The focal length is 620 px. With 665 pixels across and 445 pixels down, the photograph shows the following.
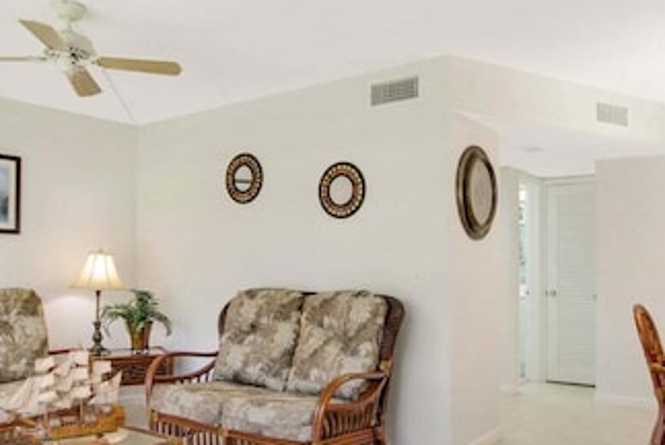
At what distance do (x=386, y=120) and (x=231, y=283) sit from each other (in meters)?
1.78

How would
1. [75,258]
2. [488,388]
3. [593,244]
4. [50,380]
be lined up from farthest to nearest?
[593,244] > [75,258] > [488,388] > [50,380]

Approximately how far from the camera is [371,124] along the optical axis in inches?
164

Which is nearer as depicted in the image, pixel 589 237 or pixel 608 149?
pixel 608 149

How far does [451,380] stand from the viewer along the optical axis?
378 cm

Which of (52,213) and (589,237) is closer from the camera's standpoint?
(52,213)

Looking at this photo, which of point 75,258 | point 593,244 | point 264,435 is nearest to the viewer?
point 264,435

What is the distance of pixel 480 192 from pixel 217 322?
2.27 m

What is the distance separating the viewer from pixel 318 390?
12.1ft

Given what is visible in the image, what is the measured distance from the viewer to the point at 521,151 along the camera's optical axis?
16.8 feet

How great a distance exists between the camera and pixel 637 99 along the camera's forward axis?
4.87 meters

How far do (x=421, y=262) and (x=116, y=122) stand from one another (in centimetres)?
309

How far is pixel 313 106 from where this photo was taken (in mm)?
4429

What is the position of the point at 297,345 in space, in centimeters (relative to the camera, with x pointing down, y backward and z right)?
(79, -396, -23)

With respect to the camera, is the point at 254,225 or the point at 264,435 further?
the point at 254,225

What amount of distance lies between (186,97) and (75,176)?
1.21 metres

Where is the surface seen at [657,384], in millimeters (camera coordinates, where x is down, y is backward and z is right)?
(935, -3595, 1864)

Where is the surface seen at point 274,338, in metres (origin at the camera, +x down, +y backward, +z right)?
(0.77, -4.03, -0.38)

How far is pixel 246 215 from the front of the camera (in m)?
4.79

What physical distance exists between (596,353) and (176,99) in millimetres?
4384

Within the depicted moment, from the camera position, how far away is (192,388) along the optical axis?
146 inches

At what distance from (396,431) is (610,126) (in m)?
2.68

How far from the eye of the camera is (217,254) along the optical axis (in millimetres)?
4956
